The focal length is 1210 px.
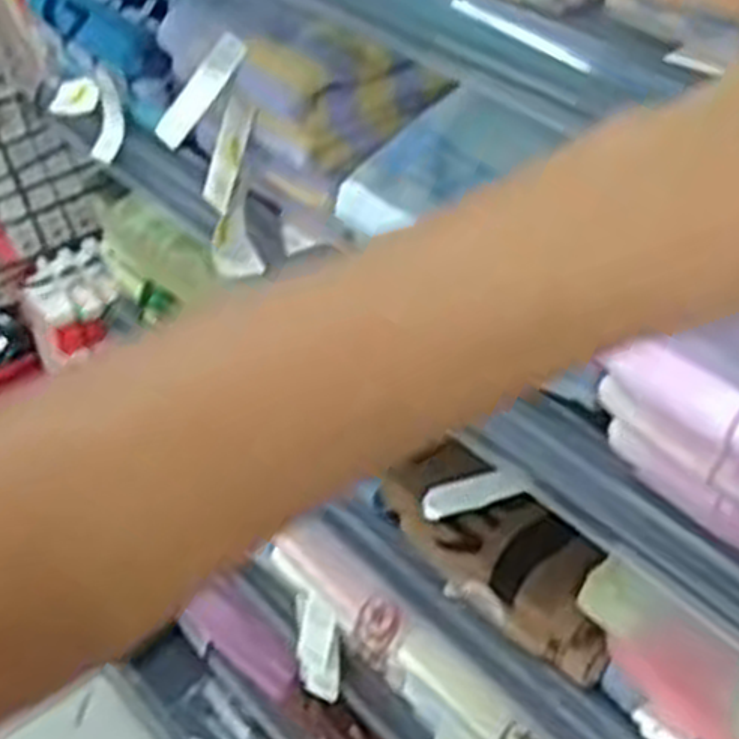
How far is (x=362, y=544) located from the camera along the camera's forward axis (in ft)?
3.21

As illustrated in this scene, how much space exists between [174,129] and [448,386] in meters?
0.54

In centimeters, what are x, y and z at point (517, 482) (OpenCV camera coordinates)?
(9.7, 7.4, 79.1)

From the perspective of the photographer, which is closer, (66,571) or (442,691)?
(66,571)

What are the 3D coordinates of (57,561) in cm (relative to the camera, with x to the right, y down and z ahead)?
(-6.9, 4.2, 28.1)

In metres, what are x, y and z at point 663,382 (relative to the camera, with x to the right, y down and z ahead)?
(0.133, 0.006, 0.539)

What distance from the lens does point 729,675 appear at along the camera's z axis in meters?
0.69

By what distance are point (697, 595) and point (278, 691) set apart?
777 millimetres

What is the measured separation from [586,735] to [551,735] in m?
0.05

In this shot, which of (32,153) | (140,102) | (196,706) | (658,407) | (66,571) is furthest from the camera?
(196,706)

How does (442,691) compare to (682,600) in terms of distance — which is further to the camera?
(442,691)

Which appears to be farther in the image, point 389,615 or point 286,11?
point 389,615

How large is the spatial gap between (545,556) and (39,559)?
1.809ft

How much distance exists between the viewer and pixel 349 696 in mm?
1175

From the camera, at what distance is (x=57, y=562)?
0.28 meters

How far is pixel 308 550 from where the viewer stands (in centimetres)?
103.2

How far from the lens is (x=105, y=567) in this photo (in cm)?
28.8

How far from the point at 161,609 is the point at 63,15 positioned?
739 mm

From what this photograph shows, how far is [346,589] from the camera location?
3.408 feet

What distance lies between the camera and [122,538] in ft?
0.94

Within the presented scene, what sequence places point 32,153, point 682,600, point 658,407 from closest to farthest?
point 658,407 < point 682,600 < point 32,153

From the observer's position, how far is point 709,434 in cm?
52.0
